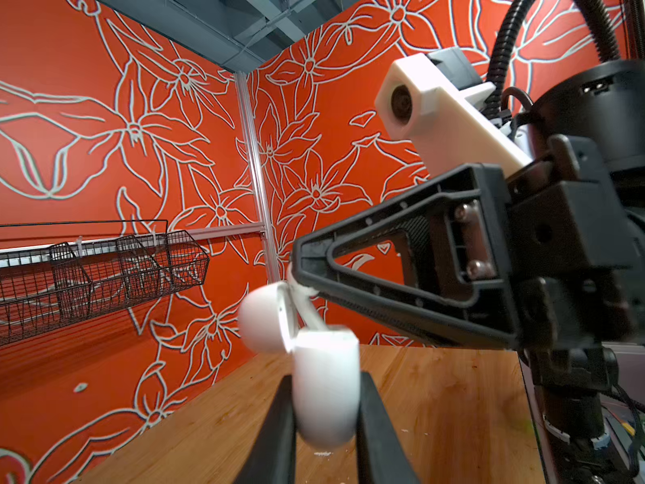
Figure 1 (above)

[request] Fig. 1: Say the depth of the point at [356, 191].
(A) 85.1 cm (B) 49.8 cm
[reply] A
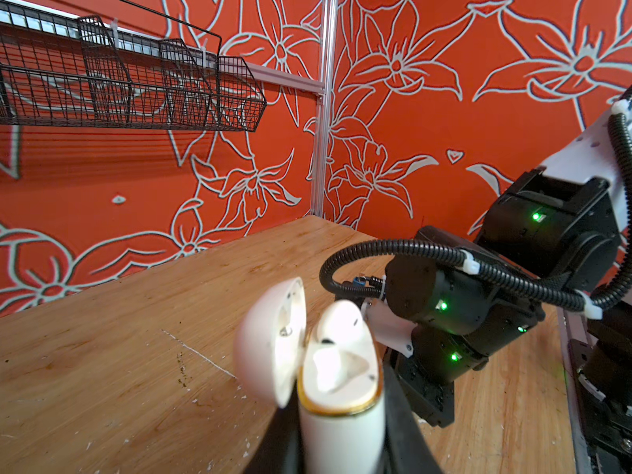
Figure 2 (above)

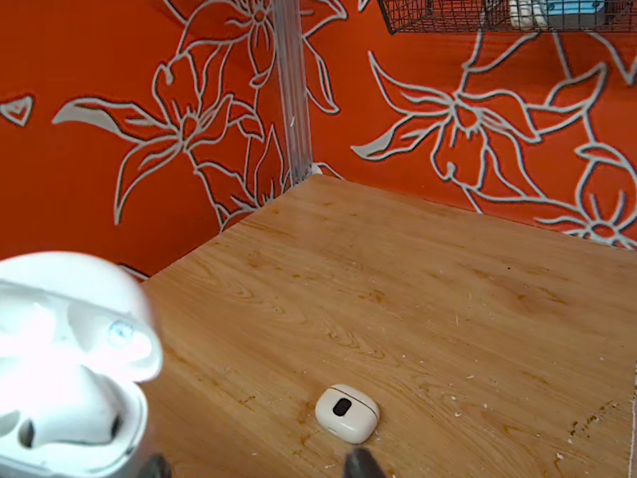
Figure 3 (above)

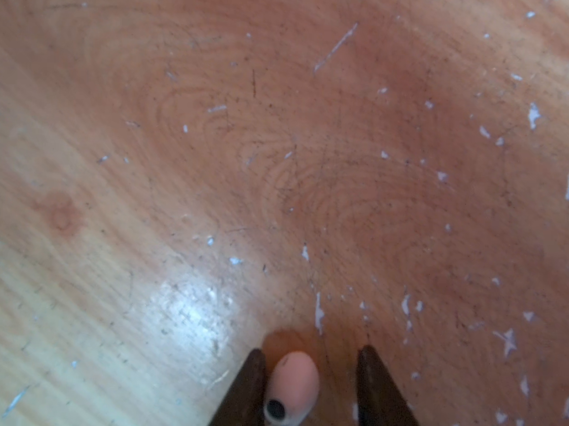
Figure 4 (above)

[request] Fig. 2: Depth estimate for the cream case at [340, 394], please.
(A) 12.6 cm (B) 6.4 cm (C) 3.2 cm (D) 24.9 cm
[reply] B
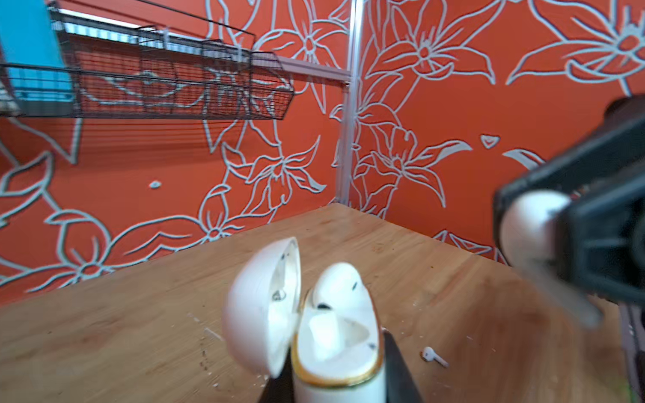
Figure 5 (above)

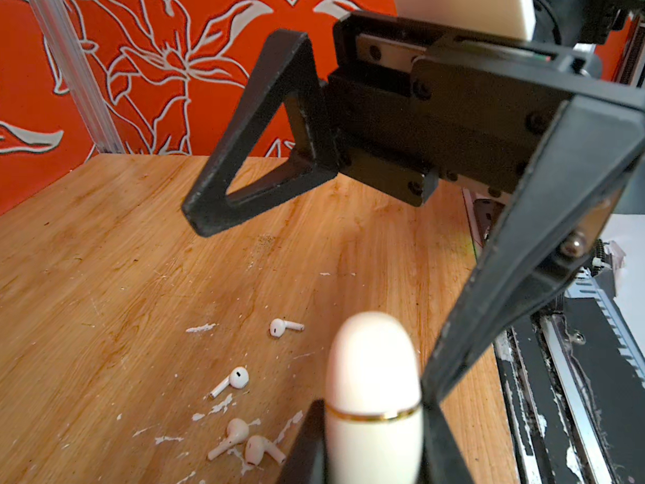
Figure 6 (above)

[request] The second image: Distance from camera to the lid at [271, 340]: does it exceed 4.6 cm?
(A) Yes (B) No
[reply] A
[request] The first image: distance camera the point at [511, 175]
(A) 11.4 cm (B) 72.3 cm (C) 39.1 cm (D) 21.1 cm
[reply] A
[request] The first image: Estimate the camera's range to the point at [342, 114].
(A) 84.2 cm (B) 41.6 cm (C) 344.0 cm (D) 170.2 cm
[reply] A
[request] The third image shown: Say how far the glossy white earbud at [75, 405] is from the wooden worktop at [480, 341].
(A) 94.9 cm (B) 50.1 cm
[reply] B
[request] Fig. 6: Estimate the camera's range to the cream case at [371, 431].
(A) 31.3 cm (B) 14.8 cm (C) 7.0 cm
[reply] C
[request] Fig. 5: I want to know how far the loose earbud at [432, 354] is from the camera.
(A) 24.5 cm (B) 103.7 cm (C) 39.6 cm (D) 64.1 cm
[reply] C
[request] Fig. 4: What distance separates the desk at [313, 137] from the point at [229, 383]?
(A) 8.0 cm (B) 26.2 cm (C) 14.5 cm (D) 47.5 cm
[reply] A
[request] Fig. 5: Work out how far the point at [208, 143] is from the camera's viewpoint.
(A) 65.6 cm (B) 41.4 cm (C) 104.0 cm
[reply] A
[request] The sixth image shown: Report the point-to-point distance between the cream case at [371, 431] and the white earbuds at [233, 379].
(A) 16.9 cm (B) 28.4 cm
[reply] B
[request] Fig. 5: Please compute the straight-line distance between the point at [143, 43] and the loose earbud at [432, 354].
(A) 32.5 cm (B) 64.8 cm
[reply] B
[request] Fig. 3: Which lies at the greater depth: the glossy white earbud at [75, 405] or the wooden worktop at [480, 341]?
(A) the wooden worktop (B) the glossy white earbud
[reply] A
